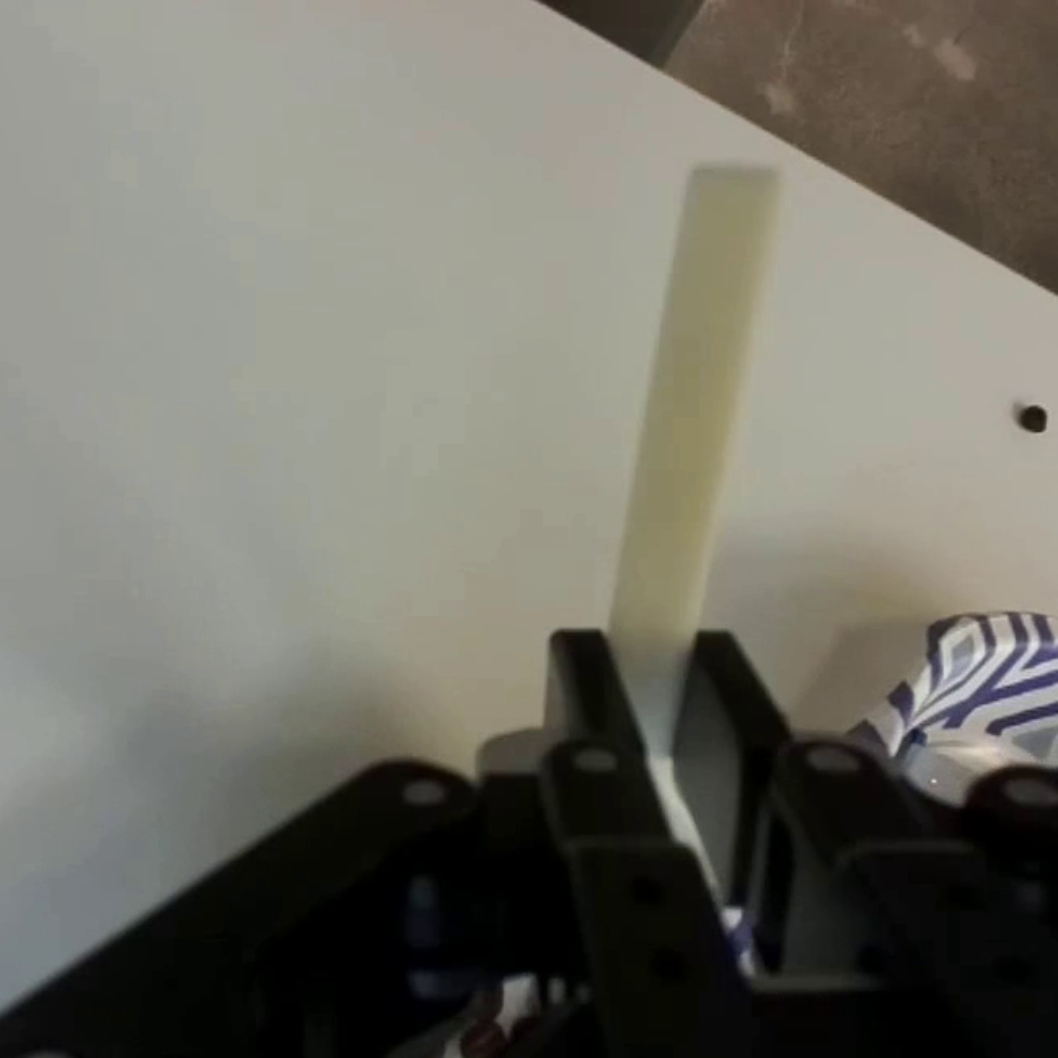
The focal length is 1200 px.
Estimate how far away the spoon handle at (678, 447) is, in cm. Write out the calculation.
Actual span ≈ 1.2 cm
Edge pixels: (640, 440), (730, 457)
Span in pixels = √((730 − 640)² + (457 − 440)²) = 92 px
Depth = focal length × actual span / span in pixels = 1200 × 1.2 / 92 = 15.7 cm
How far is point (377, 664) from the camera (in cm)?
26.4
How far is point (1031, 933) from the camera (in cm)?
9.4
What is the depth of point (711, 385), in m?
0.15
